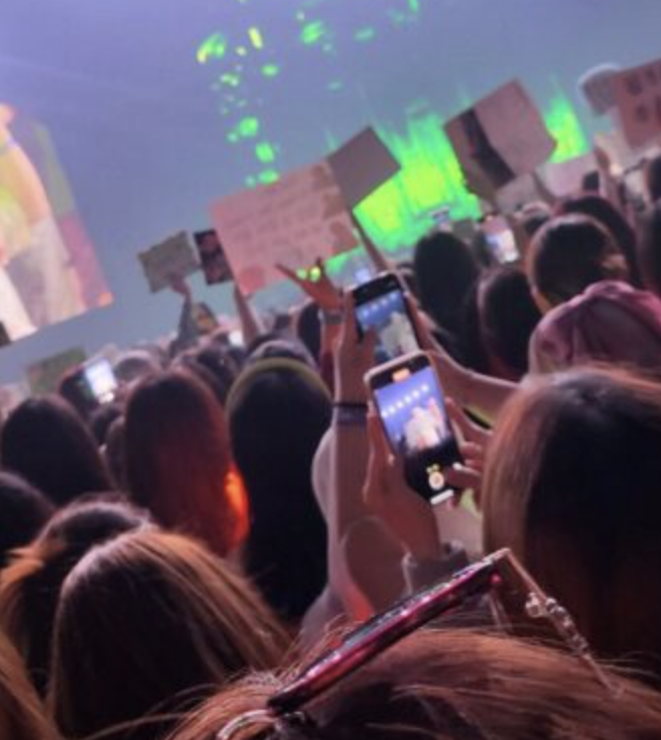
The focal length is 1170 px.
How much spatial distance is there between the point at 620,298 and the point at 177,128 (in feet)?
59.6

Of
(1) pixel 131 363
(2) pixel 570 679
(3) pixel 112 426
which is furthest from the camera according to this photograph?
(1) pixel 131 363

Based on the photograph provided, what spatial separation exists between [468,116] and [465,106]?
14.5 m

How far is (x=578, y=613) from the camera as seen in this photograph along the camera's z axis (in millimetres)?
1174

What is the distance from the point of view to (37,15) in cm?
1619

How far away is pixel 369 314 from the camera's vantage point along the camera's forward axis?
2.57 metres

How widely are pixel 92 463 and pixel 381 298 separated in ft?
4.40

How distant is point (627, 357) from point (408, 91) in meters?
17.3

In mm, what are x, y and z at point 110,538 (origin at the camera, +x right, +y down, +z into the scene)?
(-340, 260, 1828)

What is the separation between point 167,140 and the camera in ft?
65.0

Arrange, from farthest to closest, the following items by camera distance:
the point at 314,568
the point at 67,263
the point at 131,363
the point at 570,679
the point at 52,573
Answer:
the point at 67,263 → the point at 131,363 → the point at 314,568 → the point at 52,573 → the point at 570,679

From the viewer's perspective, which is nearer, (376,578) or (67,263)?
(376,578)

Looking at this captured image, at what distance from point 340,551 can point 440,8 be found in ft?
58.2

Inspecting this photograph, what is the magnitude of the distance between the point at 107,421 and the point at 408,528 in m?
2.80

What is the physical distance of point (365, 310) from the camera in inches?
101

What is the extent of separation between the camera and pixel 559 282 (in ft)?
9.51

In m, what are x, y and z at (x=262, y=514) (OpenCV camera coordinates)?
(-0.15, 0.32, 2.62)

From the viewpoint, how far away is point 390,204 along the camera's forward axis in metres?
18.3

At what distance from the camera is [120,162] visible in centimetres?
1968

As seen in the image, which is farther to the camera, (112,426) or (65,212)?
(65,212)

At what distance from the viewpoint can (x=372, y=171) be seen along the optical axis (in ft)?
15.5

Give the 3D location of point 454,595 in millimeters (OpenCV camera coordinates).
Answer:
(58, 105, 548)

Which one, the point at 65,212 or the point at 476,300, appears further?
the point at 65,212
